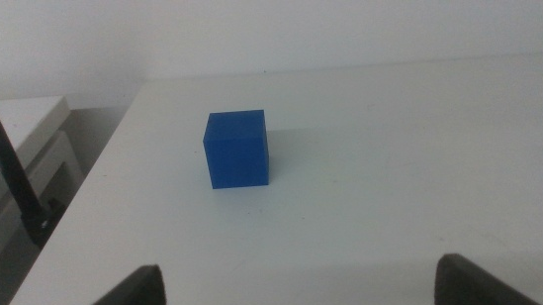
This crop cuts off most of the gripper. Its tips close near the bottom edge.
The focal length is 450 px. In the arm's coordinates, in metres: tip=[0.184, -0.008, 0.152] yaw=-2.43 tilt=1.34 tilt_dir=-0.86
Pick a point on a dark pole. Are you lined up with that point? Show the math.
Dark pole: at (7, 159)
Where the gripper would land if lowered straight down: below the image
Error right in the image ≈ -0.252 m
Error up in the image ≈ 0.257 m
Image right, in the arm's axes = (cos(yaw), sin(yaw)) = (cos(-2.43), sin(-2.43)) = (-0.757, -0.653)
Image up, in the arm's axes = (-sin(yaw), cos(yaw)) = (0.653, -0.757)
Move = error right × image right + error up × image up = -0.252 × (-0.757, -0.653) + 0.257 × (0.653, -0.757) = (0.359, -0.030) m
Goal = tip + move = (0.184, -0.008) + (0.359, -0.030) = (0.543, -0.038) m
Length of the move = √(0.359² + (-0.030)²) = 0.360 m
Lined up (within 0.02 m)? 0.360 ≥ 0.02, so no
